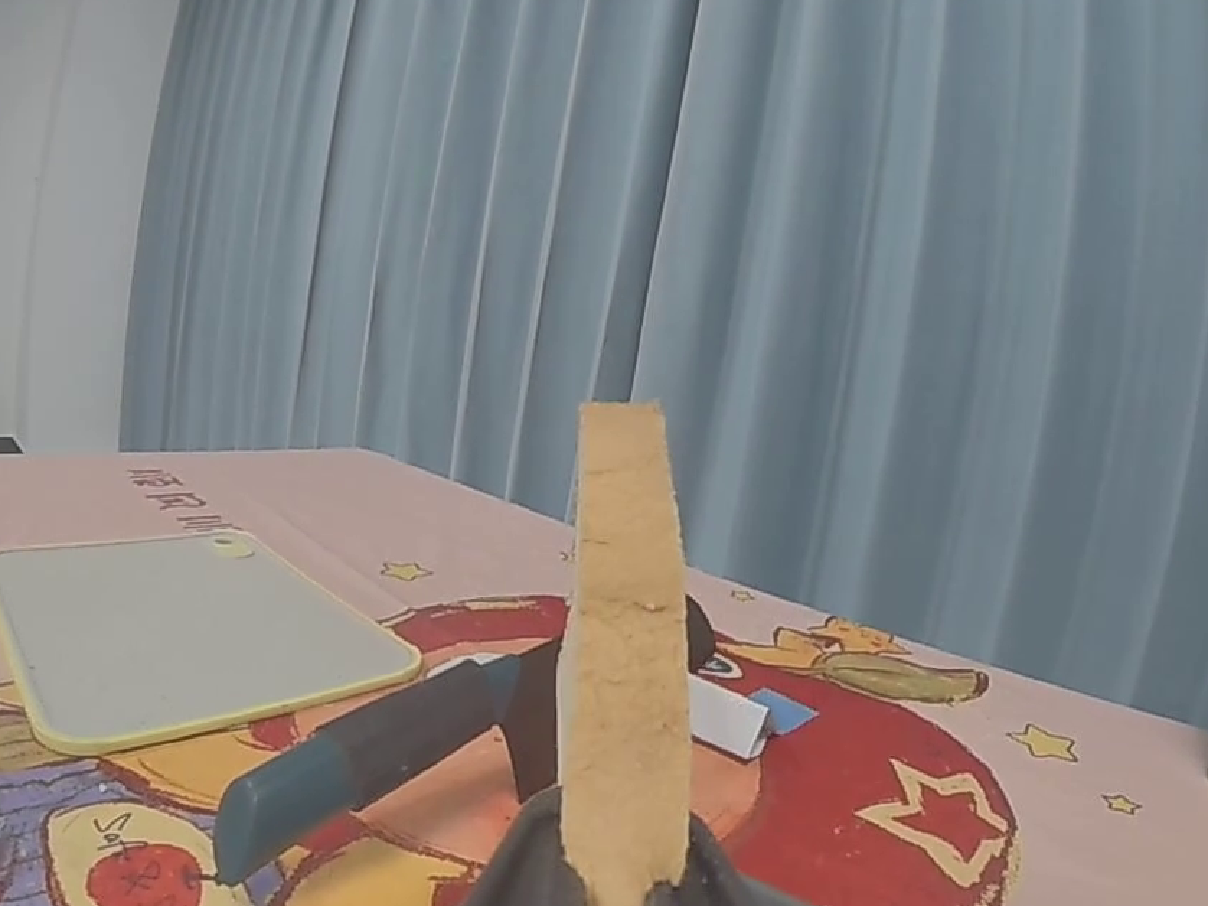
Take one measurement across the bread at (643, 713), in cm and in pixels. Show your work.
True size ≈ 1.4 cm
Edges: (560, 713), (689, 713)
Size in the image = 689 - 560 = 129 px
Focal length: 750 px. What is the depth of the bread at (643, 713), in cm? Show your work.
Distance from the camera = focal length * true size / size in the image = 750 * 1.4 / 129 = 8.1 cm
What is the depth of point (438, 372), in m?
1.627
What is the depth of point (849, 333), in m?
1.080
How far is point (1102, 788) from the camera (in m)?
0.319
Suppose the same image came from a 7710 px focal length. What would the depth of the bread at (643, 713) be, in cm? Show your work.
Distance from the camera = focal length * true size / size in the image = 7710 * 1.4 / 129 = 83.7 cm
